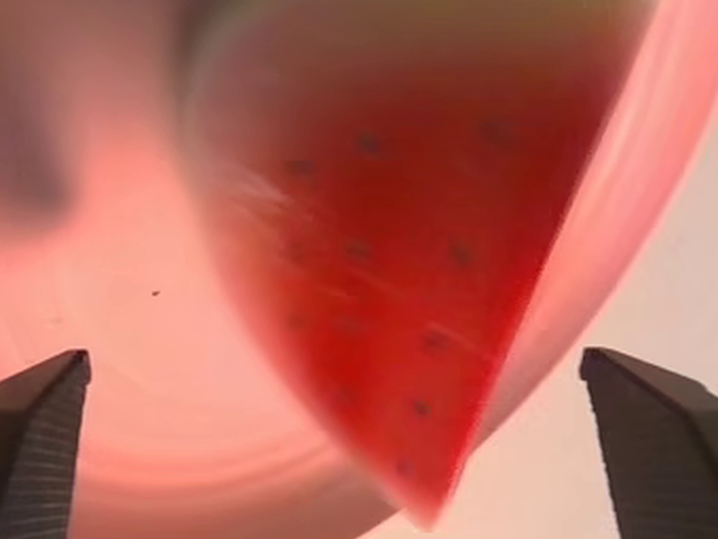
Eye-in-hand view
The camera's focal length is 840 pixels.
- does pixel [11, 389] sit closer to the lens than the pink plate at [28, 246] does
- Yes.
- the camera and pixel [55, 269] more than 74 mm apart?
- Yes.
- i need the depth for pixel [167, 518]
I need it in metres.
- Looks like 0.18 m.
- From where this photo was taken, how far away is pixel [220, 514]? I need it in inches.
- The camera is 7 in from pixel [220, 514].
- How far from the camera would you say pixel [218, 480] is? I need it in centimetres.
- It's roughly 19 cm from the lens.
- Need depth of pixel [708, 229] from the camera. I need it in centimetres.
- Roughly 27 cm.
